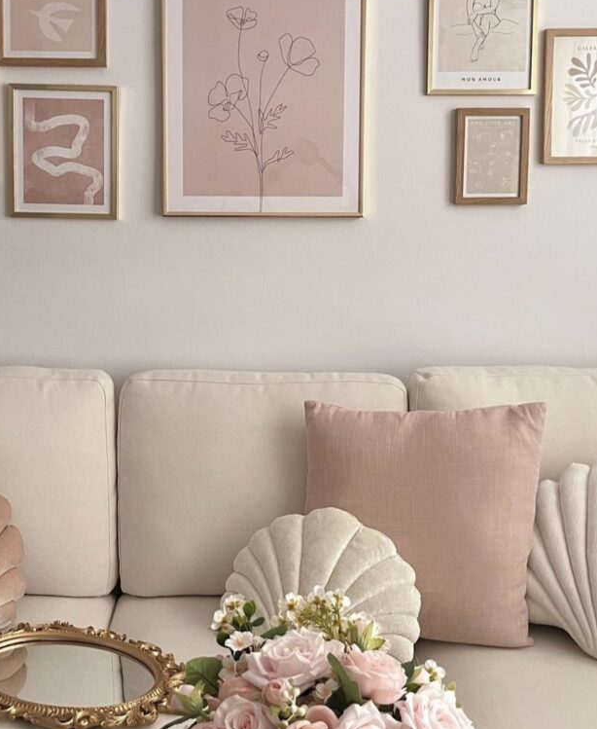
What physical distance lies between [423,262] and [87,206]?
867 mm

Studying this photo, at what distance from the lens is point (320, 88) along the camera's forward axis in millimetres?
2463

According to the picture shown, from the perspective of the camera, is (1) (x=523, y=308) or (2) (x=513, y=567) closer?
(2) (x=513, y=567)

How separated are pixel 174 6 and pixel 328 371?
980mm

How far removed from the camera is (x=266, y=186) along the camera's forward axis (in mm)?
2483

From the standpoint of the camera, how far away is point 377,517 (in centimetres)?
209

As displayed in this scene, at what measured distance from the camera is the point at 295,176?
8.14 ft

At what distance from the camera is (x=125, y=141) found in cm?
248

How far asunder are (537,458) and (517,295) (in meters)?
0.57

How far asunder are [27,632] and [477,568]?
0.94m

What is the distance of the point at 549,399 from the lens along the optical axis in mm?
2326

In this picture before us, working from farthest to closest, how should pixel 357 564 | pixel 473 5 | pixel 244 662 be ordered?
1. pixel 473 5
2. pixel 357 564
3. pixel 244 662

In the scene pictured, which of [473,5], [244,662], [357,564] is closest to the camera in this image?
[244,662]

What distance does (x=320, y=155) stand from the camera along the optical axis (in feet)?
8.14

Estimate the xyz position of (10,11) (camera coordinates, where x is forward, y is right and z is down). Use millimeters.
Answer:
(2409, -707, -865)

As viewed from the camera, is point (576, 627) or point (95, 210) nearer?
point (576, 627)

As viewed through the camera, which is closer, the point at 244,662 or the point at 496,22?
the point at 244,662

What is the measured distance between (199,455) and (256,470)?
14cm

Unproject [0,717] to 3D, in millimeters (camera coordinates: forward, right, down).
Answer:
(1710, -528, 626)

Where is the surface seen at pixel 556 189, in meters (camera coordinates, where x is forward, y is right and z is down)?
(2.53, 0.65, -0.44)

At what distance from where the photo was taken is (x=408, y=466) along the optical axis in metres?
2.10

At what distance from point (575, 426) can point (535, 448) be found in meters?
0.21

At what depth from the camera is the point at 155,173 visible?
2489 mm
